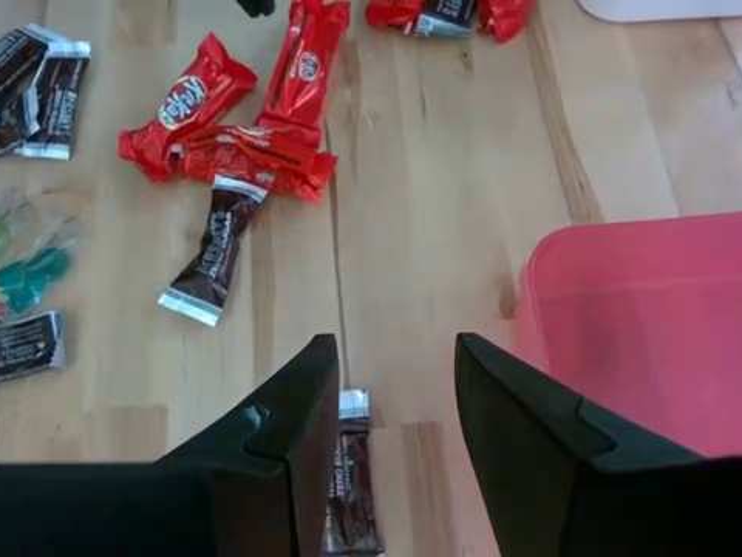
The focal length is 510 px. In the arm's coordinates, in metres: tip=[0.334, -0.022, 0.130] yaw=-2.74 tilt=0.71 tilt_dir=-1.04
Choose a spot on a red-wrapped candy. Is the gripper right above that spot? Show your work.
Red-wrapped candy: pixel (214, 84)
Where the gripper would land: (415, 410)
Offset right in the picture ~ -0.103 m
Offset up in the picture ~ 0.171 m
Picture right, in the arm's axes = (cos(yaw), sin(yaw)) = (cos(-2.74), sin(-2.74)) = (-0.920, -0.391)
Picture up, in the arm's axes = (-sin(yaw), cos(yaw)) = (0.391, -0.920)
Move = offset right * picture right + offset up * picture up = -0.103 * (-0.920, -0.391) + 0.171 * (0.391, -0.920) = (0.162, -0.117) m
Target = tip + move = (0.334, -0.022) + (0.162, -0.117) = (0.496, -0.139) m
Distance to move = sqrt(0.162**2 + (-0.117)**2) = 0.200 m
Lined up (within 0.02 m)? 0.200 >= 0.02, so no
